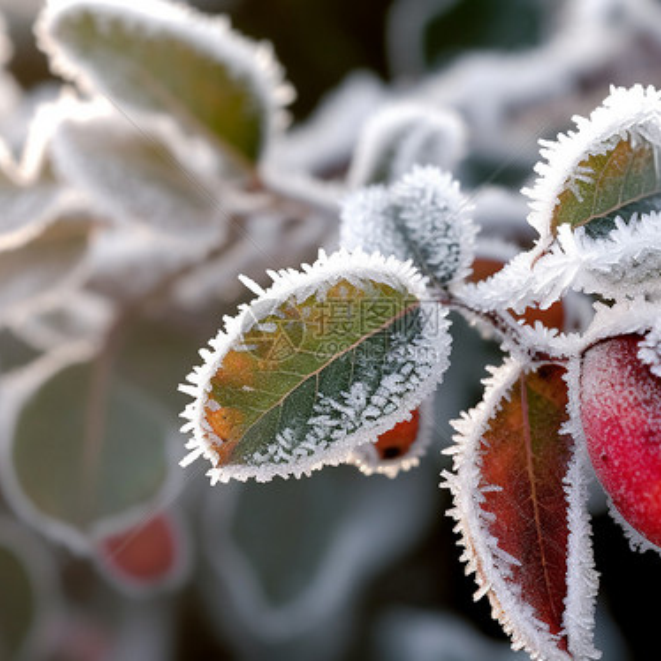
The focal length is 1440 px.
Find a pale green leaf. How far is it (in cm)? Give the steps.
Location: (83, 448)
Edges: (82, 356), (83, 550)
Apparent size = √((83 - 82)² + (550 - 356)²) = 194 px
Actual size ≈ 2.6 cm
Distance from the camera = focal length · actual size / apparent size = 1440 · 2.6 / 194 = 19.3 cm
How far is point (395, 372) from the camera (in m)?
0.117
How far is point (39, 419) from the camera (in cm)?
19.1
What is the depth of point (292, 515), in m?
0.256
